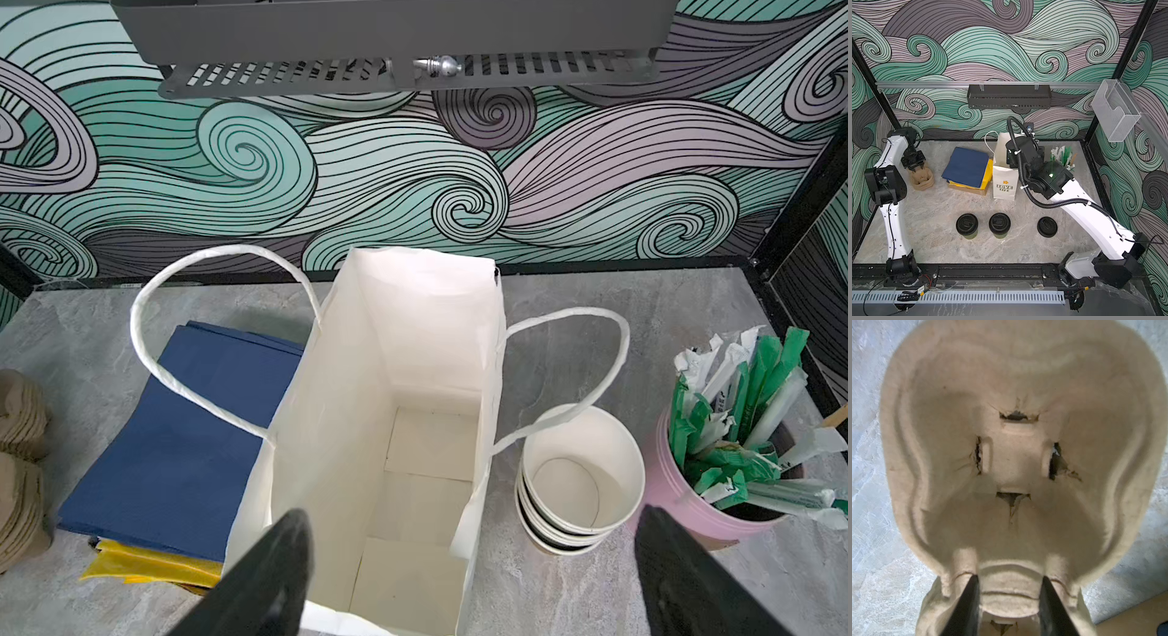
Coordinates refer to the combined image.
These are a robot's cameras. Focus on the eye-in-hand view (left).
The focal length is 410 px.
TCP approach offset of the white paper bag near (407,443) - 302 mm.
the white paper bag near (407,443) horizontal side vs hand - Left.
